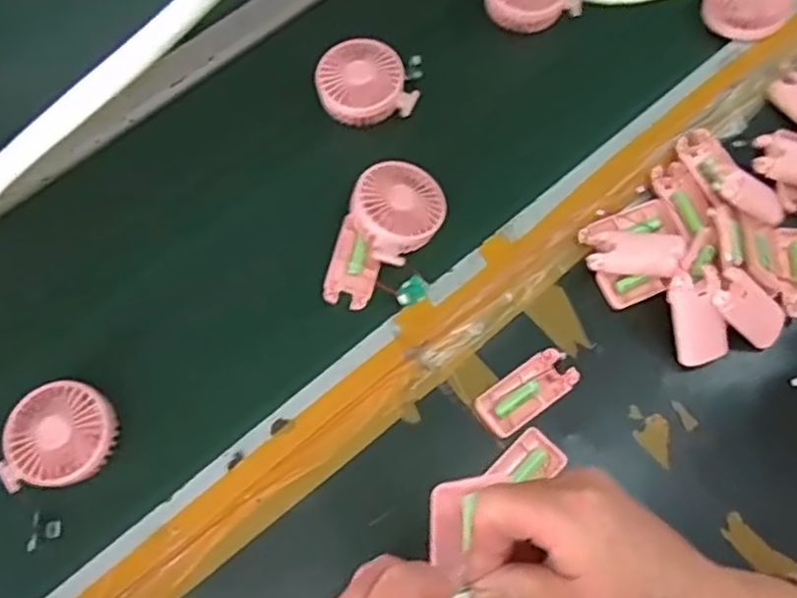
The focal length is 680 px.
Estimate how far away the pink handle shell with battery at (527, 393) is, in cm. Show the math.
Edges: (480, 419), (566, 355)
True size ≈ 10.2 cm
Apparent size = sqrt((566 - 480)^2 + (419 - 355)^2) = 107 px
Distance from the camera = focal length * true size / apparent size = 680 * 10.2 / 107 = 64.8 cm
